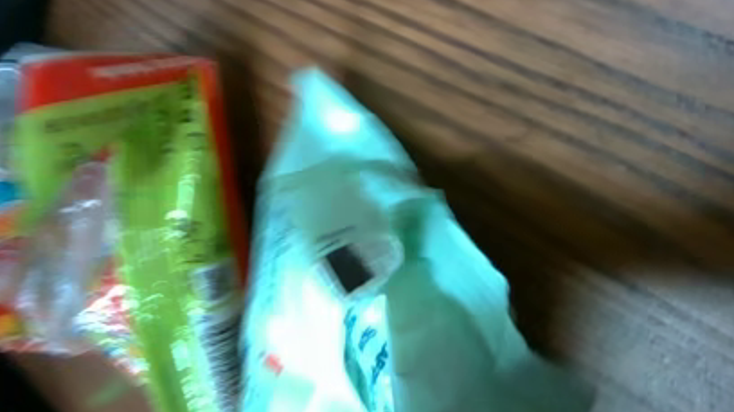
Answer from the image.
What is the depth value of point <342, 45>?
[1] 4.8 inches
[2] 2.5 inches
1
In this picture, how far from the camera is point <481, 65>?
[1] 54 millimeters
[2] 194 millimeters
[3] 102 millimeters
3
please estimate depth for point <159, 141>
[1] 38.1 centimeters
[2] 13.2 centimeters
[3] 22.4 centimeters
2
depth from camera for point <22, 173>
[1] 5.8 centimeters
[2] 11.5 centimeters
2
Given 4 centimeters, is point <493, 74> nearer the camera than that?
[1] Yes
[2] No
2
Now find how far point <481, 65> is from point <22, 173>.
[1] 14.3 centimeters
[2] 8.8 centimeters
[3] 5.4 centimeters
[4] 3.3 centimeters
2
